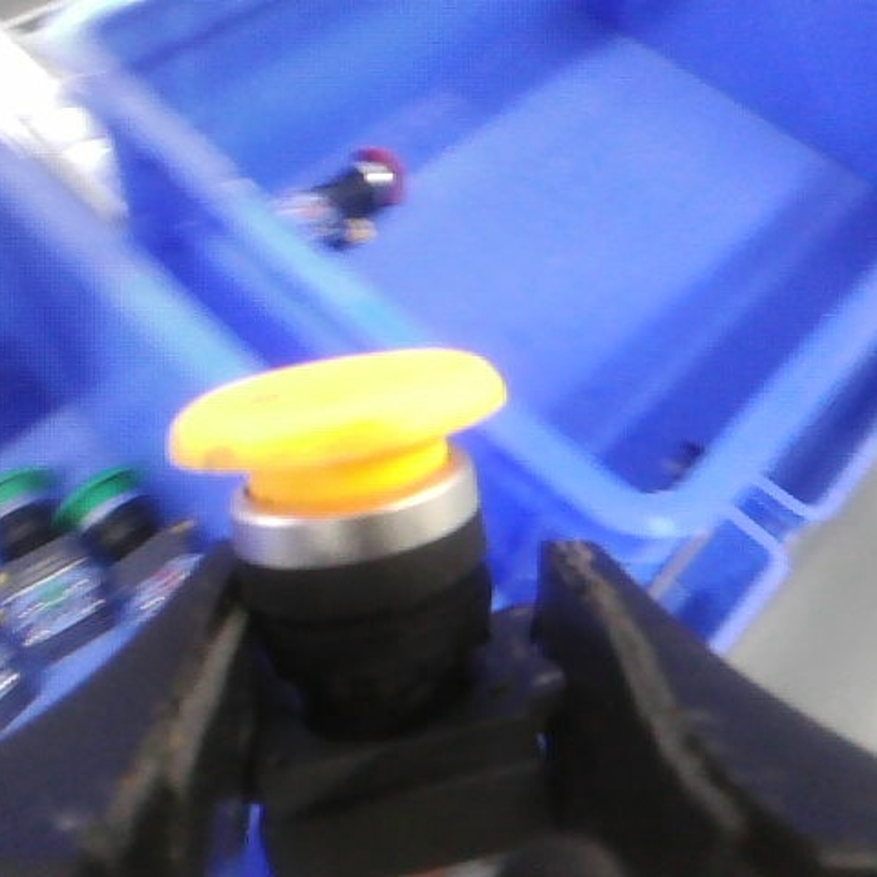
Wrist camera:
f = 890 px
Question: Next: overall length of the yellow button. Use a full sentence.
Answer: The true length of the yellow button, not its pixel size, is 32 mm.

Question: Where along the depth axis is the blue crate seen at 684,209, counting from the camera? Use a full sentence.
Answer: Measured from the camera, the blue crate seen at 684,209 is 570 mm away.

